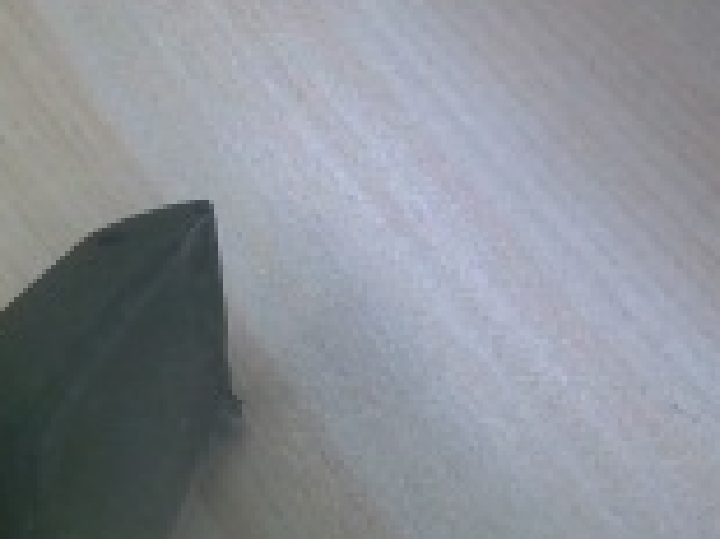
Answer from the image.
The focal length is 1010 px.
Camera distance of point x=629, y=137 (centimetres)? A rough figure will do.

11 cm.

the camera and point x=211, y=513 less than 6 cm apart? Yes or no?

No.

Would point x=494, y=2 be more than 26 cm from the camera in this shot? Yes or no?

No.

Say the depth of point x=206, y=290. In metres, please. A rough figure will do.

0.09 m.

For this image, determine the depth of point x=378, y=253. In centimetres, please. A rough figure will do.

11 cm.

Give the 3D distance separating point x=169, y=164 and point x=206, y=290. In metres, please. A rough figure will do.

0.04 m.

